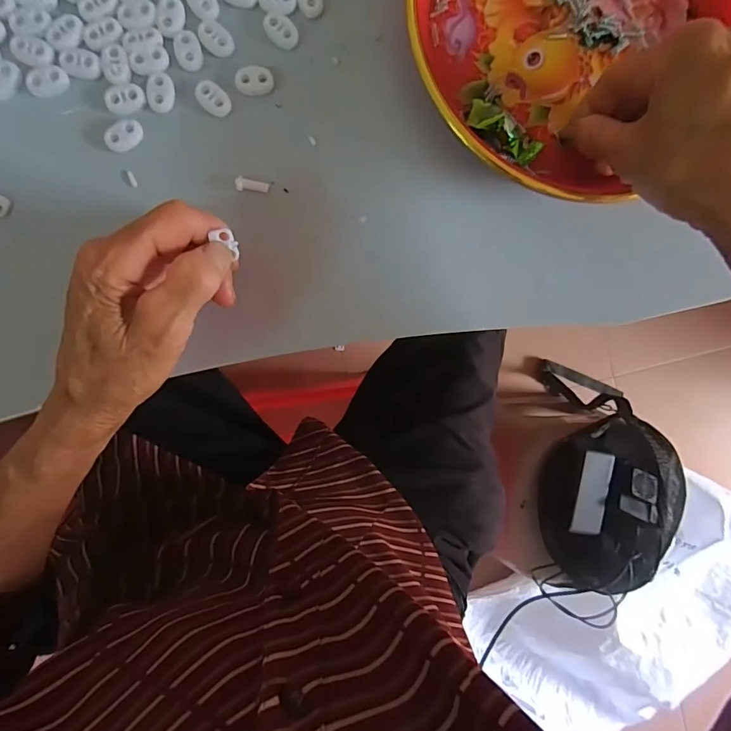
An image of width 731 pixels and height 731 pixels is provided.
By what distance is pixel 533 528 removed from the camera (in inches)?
28.09

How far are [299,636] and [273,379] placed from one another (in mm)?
729

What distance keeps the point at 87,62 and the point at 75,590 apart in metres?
0.406

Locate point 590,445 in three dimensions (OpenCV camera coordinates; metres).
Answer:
(0.355, 0.127, 0.706)

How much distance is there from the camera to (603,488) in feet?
2.187

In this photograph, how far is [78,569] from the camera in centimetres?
39.2

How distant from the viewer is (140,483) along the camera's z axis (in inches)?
16.05

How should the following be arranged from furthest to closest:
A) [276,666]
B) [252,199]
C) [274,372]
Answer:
[274,372] > [252,199] > [276,666]

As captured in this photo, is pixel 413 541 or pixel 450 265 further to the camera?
pixel 413 541

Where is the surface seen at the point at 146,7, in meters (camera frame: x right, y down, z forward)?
(-0.126, -0.205, 0.256)

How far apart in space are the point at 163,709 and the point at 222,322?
18.0 cm

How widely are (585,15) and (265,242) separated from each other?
0.788 ft

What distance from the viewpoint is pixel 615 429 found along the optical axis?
0.721 m

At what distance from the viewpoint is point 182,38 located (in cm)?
26.0

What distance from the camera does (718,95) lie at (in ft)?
0.614

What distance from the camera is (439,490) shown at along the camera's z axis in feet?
1.457

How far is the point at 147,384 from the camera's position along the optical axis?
216mm

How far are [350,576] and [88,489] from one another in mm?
282

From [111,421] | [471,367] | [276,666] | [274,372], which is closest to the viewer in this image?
[276,666]

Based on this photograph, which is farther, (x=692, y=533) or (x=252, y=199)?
(x=692, y=533)

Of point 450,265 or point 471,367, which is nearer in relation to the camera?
point 450,265

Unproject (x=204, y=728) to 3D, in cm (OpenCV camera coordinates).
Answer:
(-6.2, 14.0, 17.2)

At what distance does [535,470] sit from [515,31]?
593 millimetres
